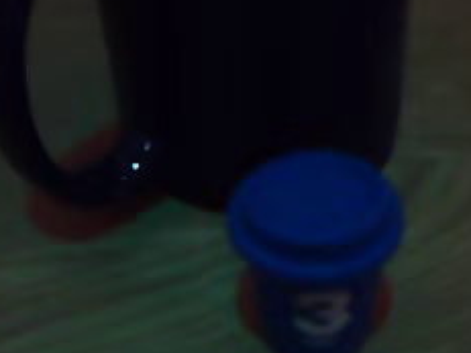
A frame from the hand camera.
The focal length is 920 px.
- Tell me if the cup at pixel (317,217) would slide into a 7 cm opening without touching the sides.
- Yes
- how big is the cup at pixel (317,217) lengthwise
Measure in centimetres.
- 4.7 cm
- The cup at pixel (317,217) — depth, in centimetres?
- 18.2 cm
